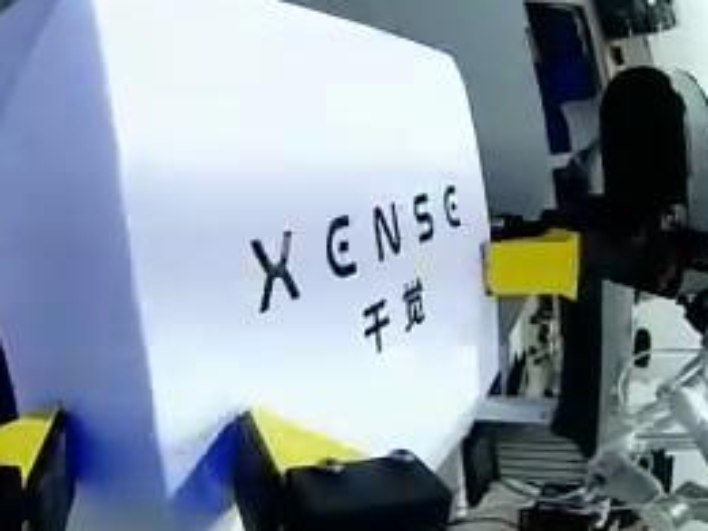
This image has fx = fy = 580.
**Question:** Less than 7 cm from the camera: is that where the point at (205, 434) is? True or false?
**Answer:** False

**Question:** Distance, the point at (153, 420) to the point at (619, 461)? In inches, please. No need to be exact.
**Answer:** 76 in

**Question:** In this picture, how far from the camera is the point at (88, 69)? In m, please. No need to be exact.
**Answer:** 0.09 m

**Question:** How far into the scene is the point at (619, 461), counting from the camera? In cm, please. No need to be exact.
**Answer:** 168 cm

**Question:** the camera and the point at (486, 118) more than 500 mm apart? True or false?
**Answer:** False

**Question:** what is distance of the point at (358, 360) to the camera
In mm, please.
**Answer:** 157 mm

